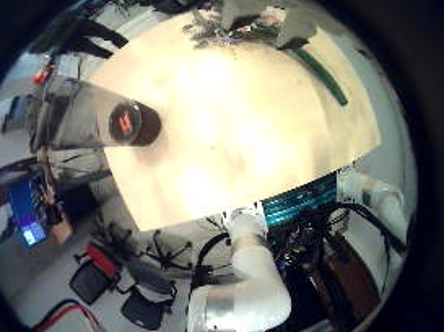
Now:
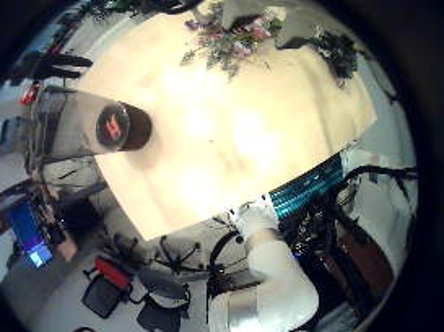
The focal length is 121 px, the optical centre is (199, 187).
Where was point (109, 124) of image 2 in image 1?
[122, 120]
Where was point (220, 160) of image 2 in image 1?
[219, 166]
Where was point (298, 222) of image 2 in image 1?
[288, 233]
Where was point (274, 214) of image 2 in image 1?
[263, 222]
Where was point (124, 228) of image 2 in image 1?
[120, 218]
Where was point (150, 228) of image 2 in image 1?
[146, 221]
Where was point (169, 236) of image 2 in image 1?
[163, 232]
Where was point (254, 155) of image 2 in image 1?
[251, 165]
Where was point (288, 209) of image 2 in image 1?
[279, 219]
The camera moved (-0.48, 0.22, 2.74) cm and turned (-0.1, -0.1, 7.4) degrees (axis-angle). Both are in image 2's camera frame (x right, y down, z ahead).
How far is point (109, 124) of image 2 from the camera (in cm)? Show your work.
Match in image 1: (122, 120)
Lens distortion: too large to triangulate
Depth: about 16.4 cm
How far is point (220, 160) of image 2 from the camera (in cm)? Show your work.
Match in image 1: (219, 166)
Lens distortion: small
Without the rotation = (219, 166) rotated by (0.1, 0.1, -7.4) degrees = (216, 163)
Shift in x = 216 - 220 = -4 px, too small to triangulate
Depth: about 29.3 cm
